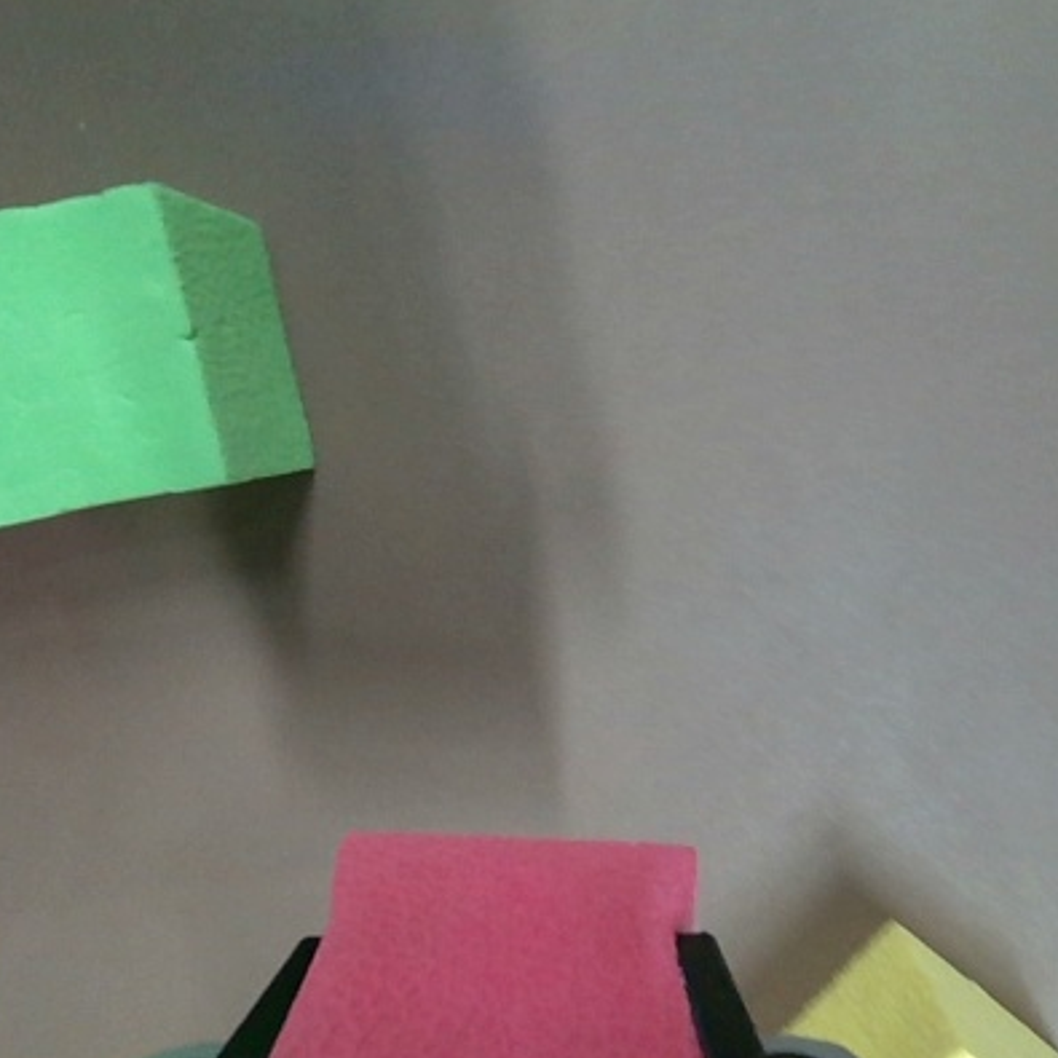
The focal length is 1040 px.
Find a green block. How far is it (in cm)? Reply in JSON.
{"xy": [92, 354], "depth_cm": 19.9}
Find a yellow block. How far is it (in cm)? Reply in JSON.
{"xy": [920, 1024], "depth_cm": 23.6}
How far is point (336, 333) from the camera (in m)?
0.257
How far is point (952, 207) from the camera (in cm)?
24.7
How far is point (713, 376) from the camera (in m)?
0.256
